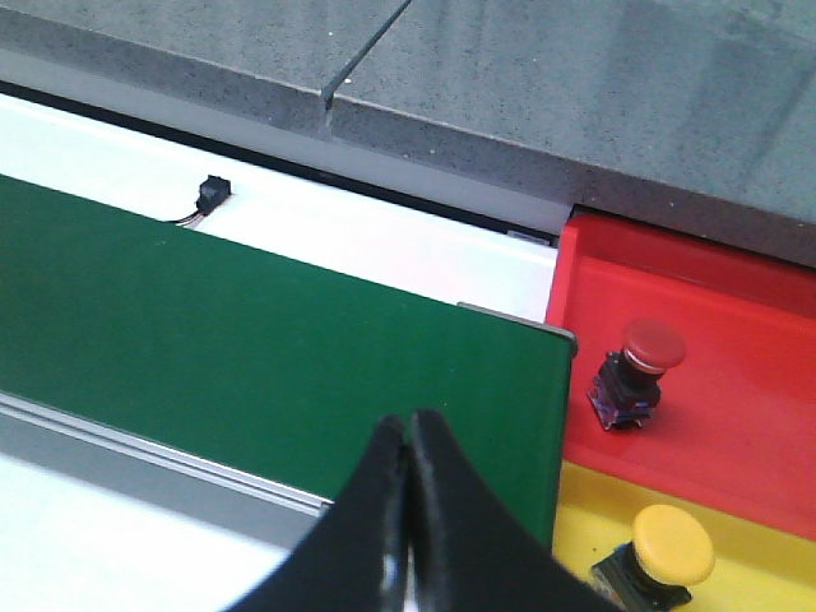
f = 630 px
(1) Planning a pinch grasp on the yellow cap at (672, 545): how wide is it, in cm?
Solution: ~3.7 centimetres
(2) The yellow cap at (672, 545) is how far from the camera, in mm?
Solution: ~296 millimetres
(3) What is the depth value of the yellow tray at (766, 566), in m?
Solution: ~0.368 metres
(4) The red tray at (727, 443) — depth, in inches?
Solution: ~17.0 inches
